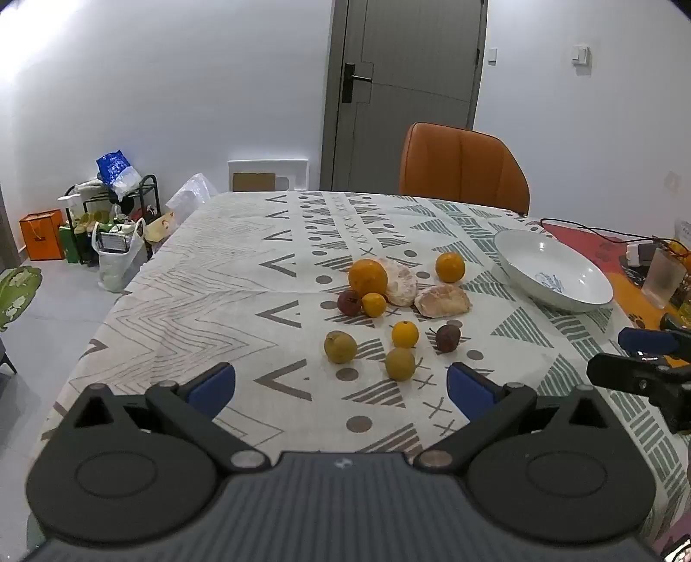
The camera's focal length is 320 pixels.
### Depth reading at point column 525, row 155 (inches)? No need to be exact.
49 inches

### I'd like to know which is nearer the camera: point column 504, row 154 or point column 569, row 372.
Point column 569, row 372

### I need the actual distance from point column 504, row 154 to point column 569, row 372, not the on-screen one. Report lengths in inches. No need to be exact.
34 inches

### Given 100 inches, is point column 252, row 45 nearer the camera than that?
Yes

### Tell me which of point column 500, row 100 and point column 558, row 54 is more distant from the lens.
Point column 500, row 100

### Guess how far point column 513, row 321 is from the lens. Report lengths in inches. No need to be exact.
13 inches

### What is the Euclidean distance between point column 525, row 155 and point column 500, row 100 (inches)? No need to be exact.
16 inches

